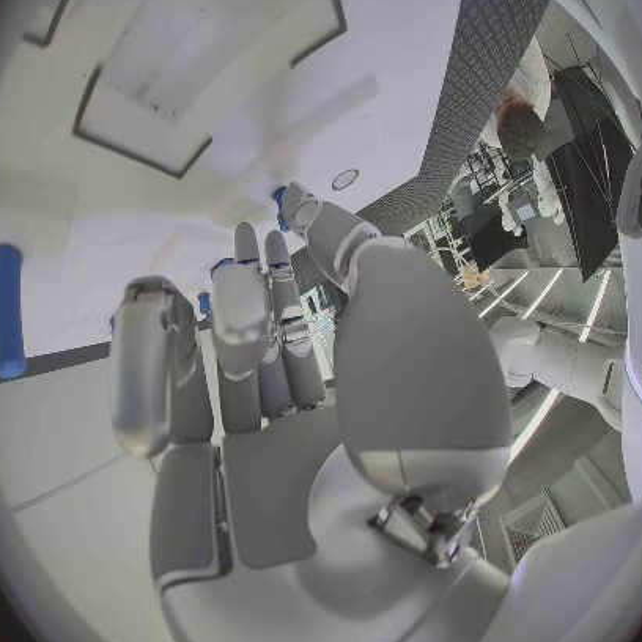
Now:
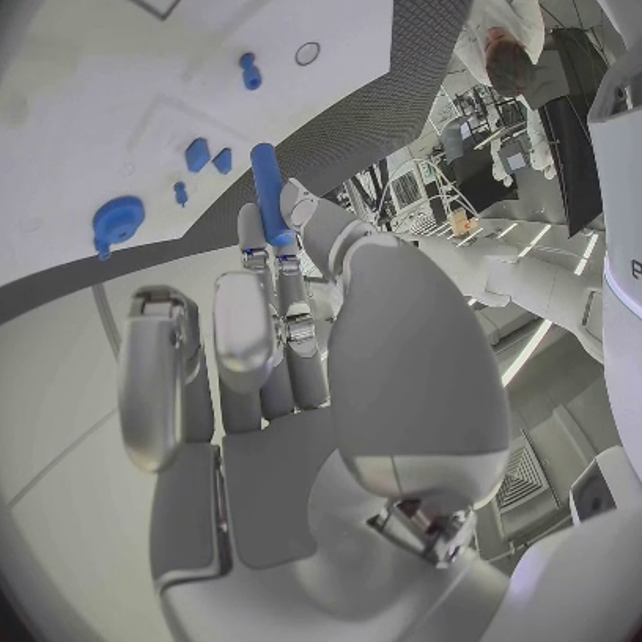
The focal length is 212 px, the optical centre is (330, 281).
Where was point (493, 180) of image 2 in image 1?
[503, 231]
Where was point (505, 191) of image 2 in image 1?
[515, 240]
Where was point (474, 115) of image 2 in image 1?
[482, 171]
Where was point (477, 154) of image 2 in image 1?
[486, 209]
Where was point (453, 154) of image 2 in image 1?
[464, 212]
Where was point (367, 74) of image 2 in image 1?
[398, 181]
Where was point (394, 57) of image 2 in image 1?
[425, 160]
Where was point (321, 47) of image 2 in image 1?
[359, 172]
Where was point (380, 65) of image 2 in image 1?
[411, 171]
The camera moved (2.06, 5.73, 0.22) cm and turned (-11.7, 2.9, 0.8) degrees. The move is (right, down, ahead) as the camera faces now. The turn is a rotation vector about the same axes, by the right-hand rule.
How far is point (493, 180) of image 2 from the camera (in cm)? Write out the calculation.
Same point in image 1: (503, 231)
Lens distortion: too large to triangulate
Depth by eye ≈ 228.9 cm
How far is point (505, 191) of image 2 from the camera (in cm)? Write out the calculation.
Same point in image 1: (515, 240)
Lens distortion: too large to triangulate
Depth by eye ≈ 237.1 cm
